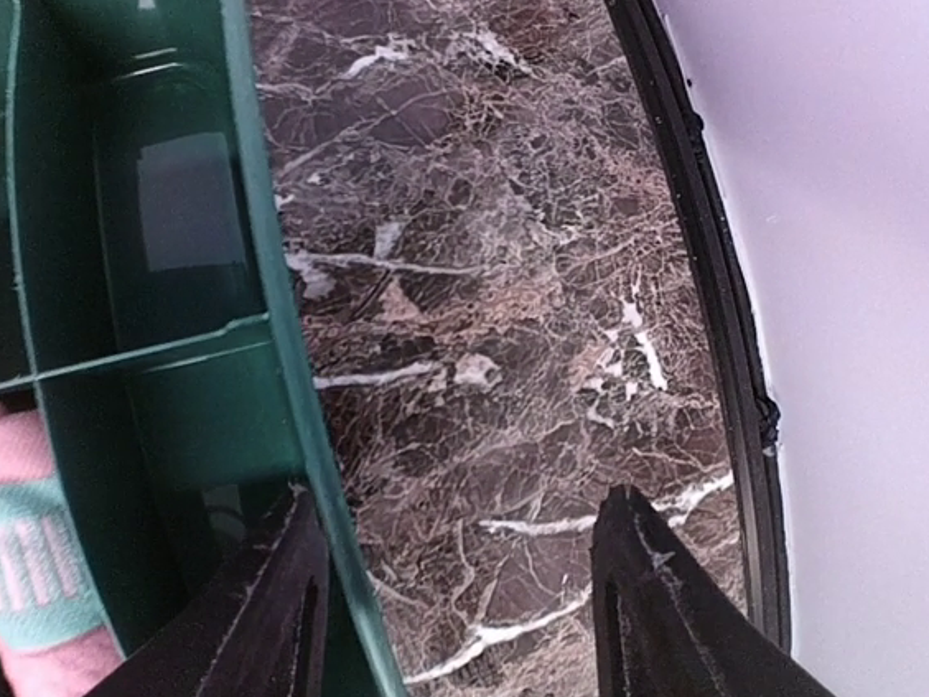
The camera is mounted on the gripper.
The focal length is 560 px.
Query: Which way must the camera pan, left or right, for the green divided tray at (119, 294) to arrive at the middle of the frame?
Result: Left
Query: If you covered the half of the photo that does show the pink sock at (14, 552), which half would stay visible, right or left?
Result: Right
